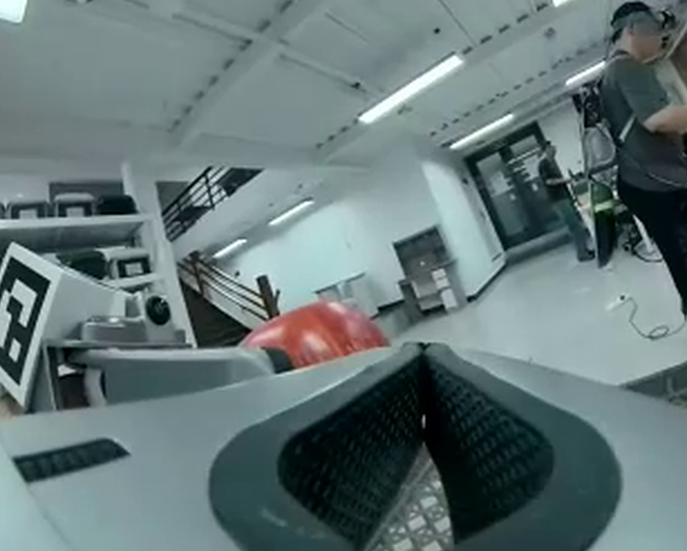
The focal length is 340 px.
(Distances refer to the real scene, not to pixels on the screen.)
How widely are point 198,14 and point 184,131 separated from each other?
136.8 cm

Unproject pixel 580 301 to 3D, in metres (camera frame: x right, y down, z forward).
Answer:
(2.147, 0.353, 2.701)

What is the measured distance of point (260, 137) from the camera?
12.717 ft

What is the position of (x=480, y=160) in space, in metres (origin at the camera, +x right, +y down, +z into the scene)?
(2.115, -1.753, 4.741)

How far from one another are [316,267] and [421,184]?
7.205 feet

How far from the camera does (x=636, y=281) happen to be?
2334 millimetres

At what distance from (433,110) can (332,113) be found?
63.59 inches

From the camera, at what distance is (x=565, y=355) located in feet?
6.633

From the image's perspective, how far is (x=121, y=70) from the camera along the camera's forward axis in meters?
2.150

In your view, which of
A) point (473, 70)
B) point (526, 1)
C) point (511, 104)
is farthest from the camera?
point (511, 104)

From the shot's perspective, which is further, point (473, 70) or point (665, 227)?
point (473, 70)

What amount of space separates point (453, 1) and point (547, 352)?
303.9cm

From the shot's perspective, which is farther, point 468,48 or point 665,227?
point 468,48

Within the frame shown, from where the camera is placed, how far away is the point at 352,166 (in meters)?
4.855

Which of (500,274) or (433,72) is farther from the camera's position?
(500,274)

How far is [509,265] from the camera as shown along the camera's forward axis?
5.096 m

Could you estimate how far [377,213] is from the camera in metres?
5.025

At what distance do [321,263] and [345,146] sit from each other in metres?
2.014

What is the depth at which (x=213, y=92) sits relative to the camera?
2599 mm

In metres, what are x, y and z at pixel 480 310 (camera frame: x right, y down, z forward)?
(1.683, 0.493, 4.104)

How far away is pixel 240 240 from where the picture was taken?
6.198 metres

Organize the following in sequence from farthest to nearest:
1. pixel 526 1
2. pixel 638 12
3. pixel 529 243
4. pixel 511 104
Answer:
pixel 529 243 → pixel 511 104 → pixel 526 1 → pixel 638 12

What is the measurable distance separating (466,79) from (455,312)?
3.185 meters
